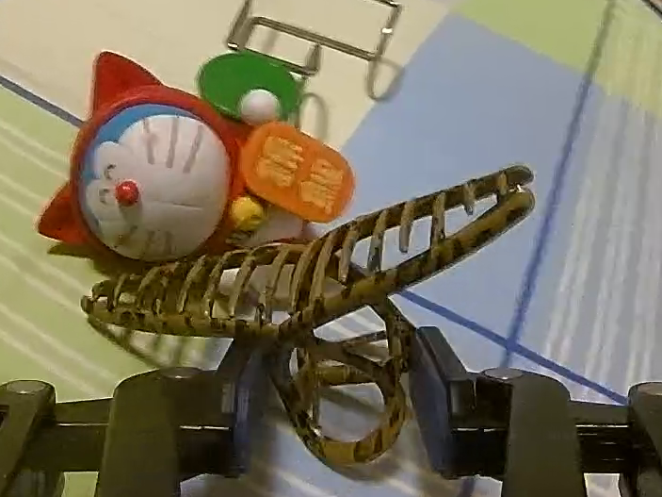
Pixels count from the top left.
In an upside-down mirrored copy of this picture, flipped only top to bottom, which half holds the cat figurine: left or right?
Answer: left
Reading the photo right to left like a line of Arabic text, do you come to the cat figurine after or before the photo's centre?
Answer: after
